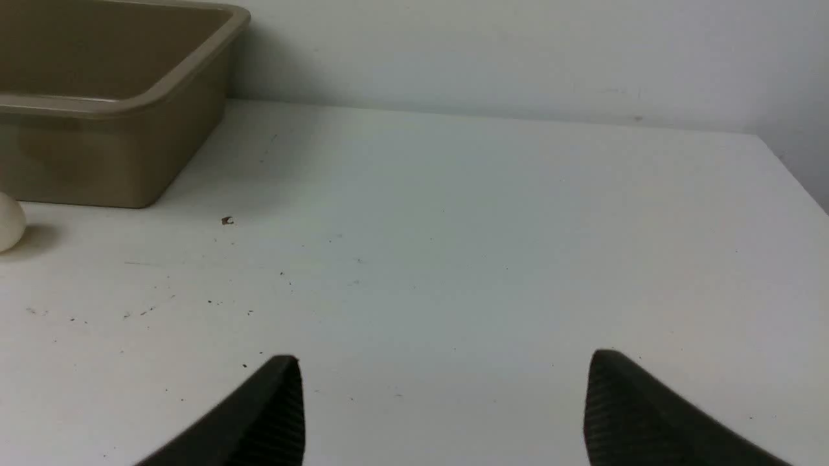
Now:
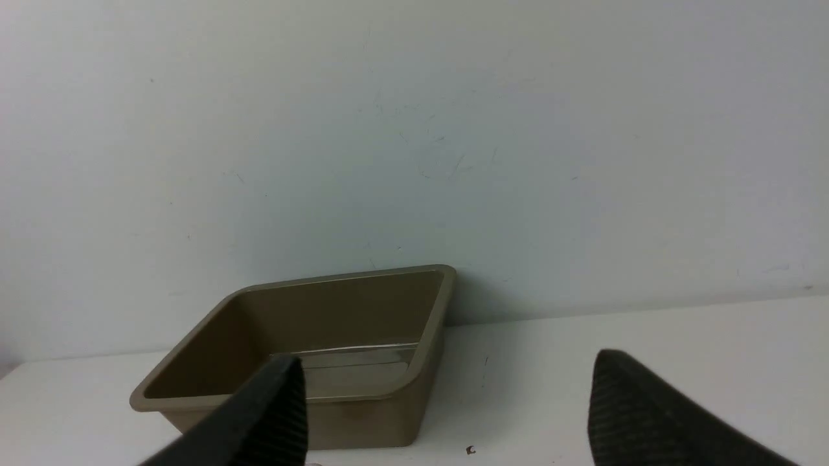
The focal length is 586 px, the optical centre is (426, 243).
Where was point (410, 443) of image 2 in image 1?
[148, 205]
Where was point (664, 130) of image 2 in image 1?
out of view
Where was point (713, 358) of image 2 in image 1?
[528, 167]
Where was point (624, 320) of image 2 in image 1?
[443, 121]
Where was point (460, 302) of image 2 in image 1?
[254, 69]
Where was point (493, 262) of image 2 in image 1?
[302, 20]
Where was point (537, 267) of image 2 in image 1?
[356, 39]
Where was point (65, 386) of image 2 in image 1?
out of view
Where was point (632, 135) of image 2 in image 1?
out of view
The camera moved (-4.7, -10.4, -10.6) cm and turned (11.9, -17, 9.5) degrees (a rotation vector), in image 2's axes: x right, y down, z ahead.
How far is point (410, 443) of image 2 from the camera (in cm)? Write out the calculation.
In image 1: (148, 205)
Lens distortion: small
Without the rotation = (148, 205) rotated by (-11.9, 17, -9.5) degrees = (345, 355)
Parallax in y = 355 - 443 = -88 px
Pixels from centre = 355 - 243 = 112 px
Depth = (focal length × move down - pixels from centre × move ahead) / parallax = (586 × (-10.4) - 112 × (-10.6)) / (-88) = (-6094.4 - (-1187.2)) / (-88) = -4907.2 / (-88) = 55.8 cm
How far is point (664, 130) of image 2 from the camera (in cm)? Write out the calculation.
In image 1: out of view, so can't triangulate
Depth ≈ 59.6 cm
